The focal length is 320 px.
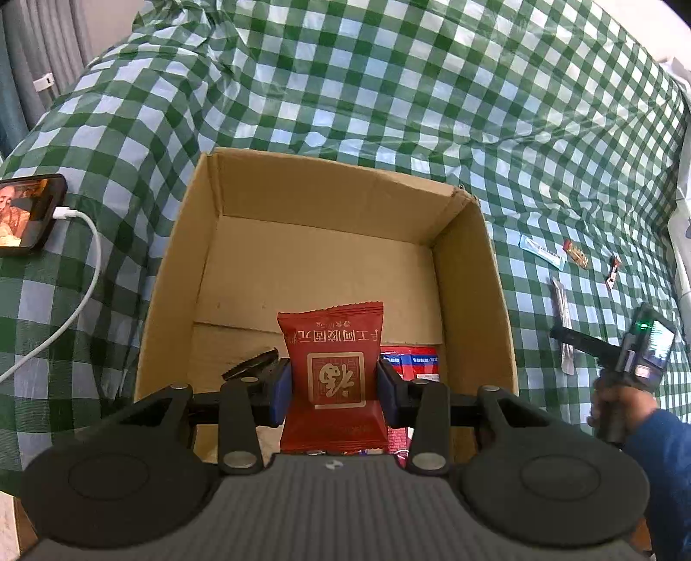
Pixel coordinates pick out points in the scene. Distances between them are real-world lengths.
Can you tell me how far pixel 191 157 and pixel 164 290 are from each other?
10.32 inches

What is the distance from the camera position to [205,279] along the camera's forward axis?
310 millimetres

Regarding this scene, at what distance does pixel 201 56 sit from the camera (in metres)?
0.343

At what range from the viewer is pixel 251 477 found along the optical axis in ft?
0.175

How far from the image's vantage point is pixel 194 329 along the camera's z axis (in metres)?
0.289

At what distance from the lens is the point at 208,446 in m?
0.245

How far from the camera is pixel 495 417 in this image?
0.074 m

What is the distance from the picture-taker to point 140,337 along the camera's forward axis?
0.292 m

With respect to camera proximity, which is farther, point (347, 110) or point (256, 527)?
point (347, 110)

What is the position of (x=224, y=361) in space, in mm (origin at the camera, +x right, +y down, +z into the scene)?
(-104, 67, 283)

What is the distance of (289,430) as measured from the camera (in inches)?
5.71

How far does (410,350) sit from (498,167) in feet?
1.386

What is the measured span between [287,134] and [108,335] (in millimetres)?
394

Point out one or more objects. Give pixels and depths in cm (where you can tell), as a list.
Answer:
- white cable (99, 252)
- phone (26, 215)
- dark wrapper (253, 362): 27.6 cm
- red snack packet (333, 376): 14.7 cm
- open cardboard box (469, 276): 30.8 cm

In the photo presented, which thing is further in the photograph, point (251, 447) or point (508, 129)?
point (508, 129)

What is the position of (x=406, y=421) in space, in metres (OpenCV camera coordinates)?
(0.023, 0.044, 0.098)

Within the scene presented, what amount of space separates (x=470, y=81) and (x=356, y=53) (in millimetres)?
201

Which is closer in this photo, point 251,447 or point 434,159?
point 251,447
